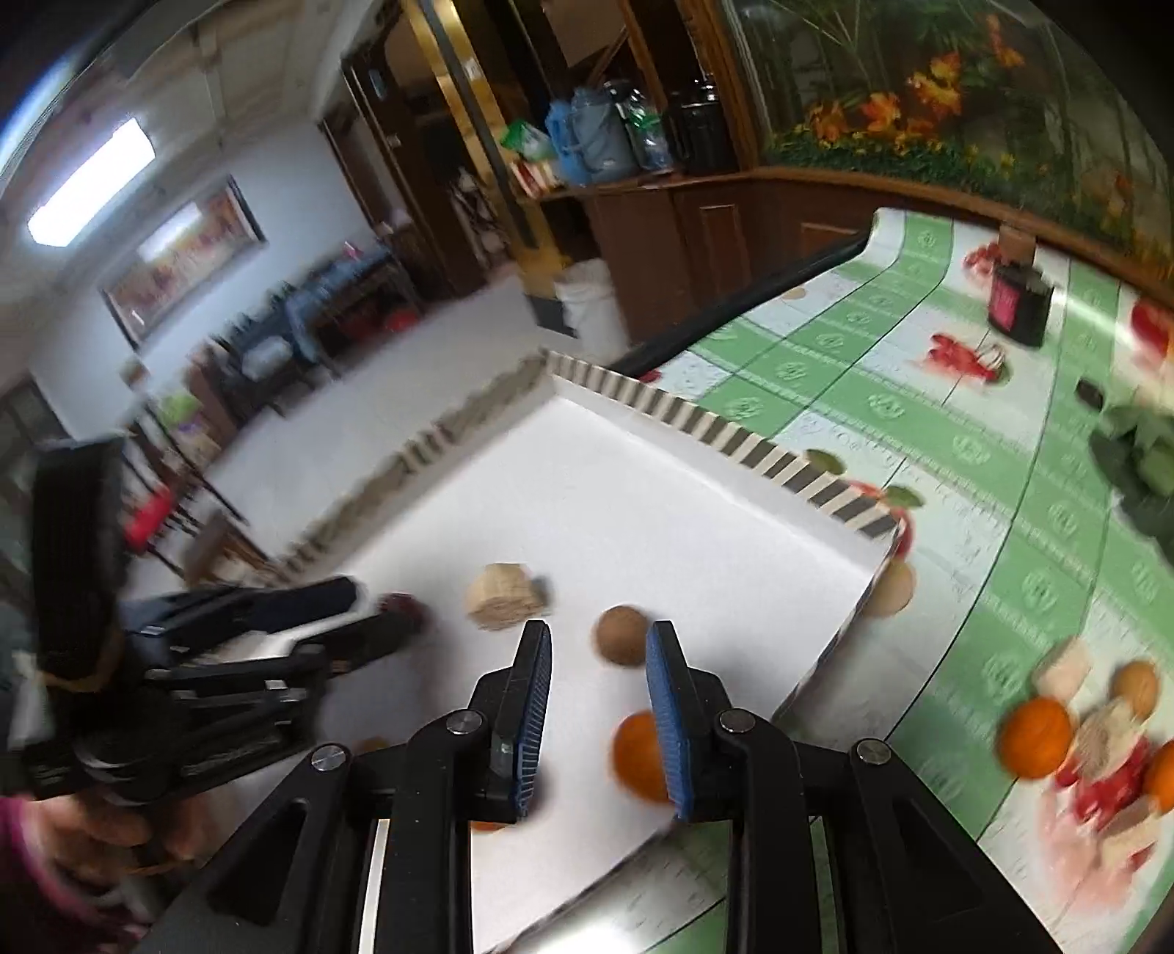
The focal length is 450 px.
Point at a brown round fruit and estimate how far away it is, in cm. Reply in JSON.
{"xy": [621, 630], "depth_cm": 16.0}
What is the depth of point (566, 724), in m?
0.159
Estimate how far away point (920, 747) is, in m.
0.113
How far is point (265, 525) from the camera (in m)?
2.013
